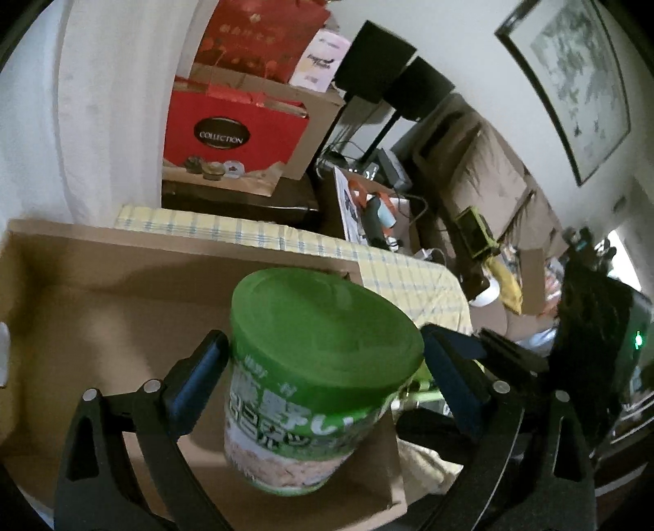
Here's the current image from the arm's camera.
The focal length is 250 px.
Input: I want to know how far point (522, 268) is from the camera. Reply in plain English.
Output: In this image, the depth of point (522, 268) is roughly 1.042 m.
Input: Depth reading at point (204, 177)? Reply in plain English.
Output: Looking through the camera, point (204, 177) is about 0.514 m away.
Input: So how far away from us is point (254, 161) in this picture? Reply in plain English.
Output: Point (254, 161) appears at a camera distance of 0.516 m.
